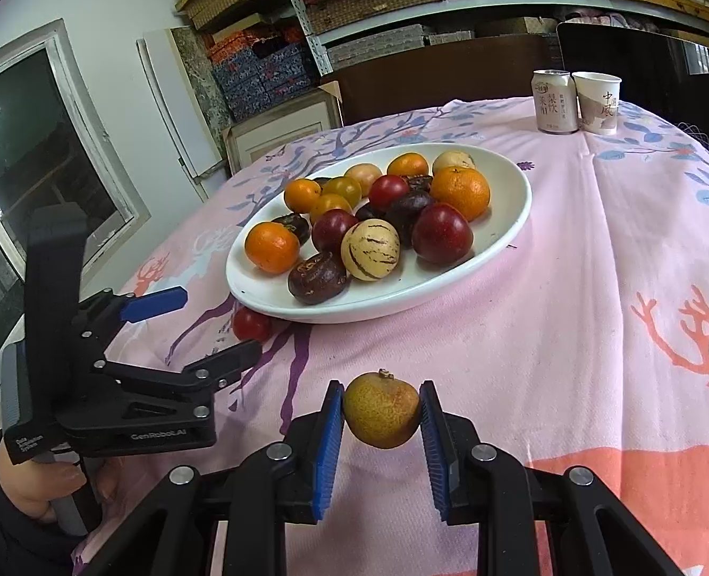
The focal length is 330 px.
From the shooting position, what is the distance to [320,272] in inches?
8.37

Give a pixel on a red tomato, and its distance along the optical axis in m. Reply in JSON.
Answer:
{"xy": [251, 324], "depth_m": 0.220}

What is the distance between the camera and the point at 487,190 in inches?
8.70

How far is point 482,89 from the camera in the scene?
3.133ft

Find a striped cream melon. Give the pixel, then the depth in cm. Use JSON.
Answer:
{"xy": [370, 250], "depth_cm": 20.2}

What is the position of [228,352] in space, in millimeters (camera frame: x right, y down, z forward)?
(-71, 35, 171)

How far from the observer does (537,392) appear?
129 millimetres

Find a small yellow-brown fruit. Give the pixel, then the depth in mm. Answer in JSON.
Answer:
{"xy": [381, 409], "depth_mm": 100}

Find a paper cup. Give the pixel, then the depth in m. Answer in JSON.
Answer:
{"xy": [597, 101], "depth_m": 0.287}

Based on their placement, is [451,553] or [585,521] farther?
[451,553]

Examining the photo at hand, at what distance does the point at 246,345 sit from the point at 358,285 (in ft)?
0.284

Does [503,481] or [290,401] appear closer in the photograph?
[503,481]

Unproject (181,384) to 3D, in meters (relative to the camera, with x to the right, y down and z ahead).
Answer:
(-0.085, 0.045, 0.138)

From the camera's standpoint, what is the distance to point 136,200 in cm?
117.2

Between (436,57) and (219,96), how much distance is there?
1121 millimetres

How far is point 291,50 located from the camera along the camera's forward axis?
117.3 centimetres

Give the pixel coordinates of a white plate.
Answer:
[508, 211]

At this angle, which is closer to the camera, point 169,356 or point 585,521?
point 585,521

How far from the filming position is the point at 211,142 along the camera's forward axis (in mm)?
1436

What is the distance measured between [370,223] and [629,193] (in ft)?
0.766

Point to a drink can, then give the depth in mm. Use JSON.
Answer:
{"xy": [554, 101], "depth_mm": 324}

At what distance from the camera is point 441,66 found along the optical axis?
962 mm
